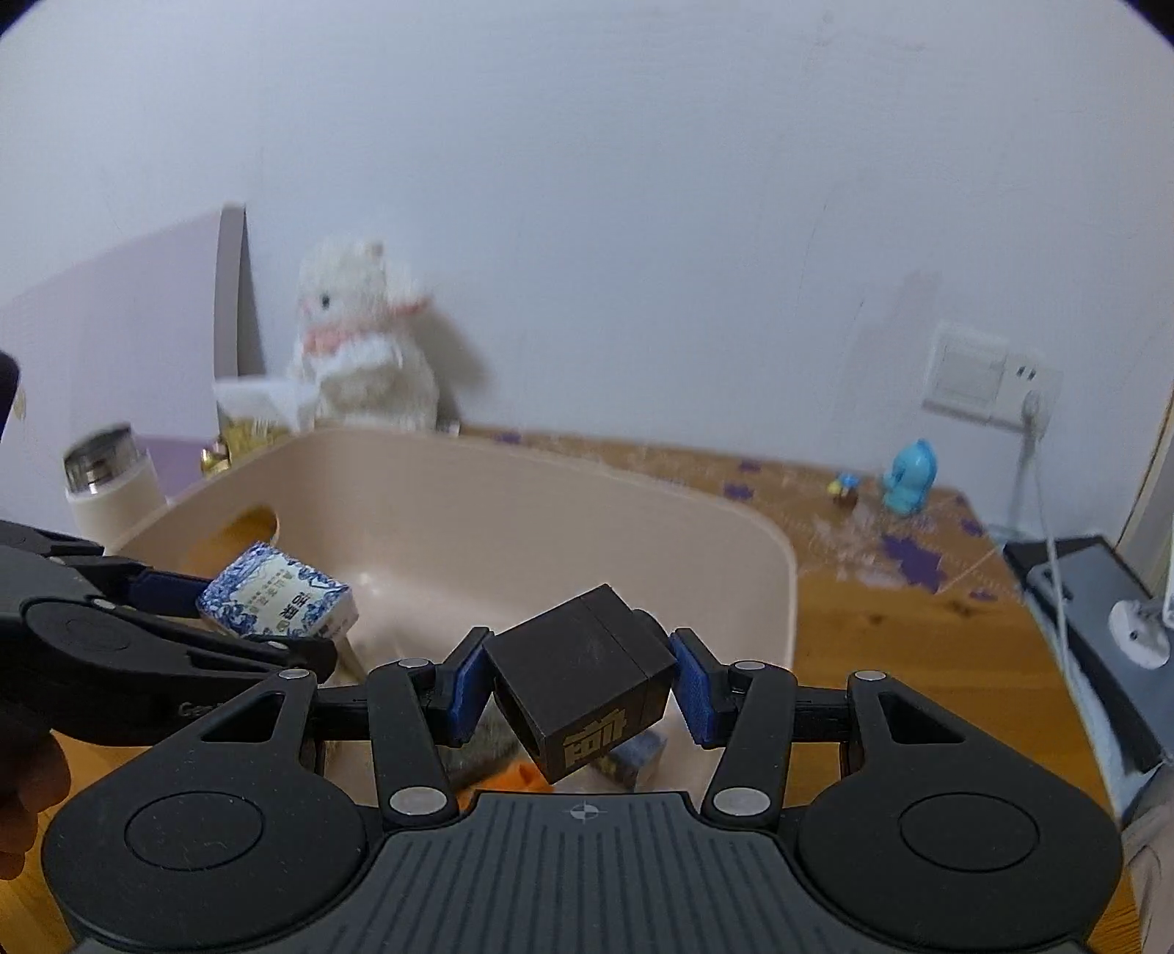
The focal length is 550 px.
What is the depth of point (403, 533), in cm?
32.8
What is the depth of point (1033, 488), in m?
0.47
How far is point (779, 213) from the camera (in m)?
0.41
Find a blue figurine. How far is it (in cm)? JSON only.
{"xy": [910, 478], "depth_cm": 42.9}
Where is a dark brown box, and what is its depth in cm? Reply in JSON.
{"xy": [584, 679], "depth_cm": 11.1}
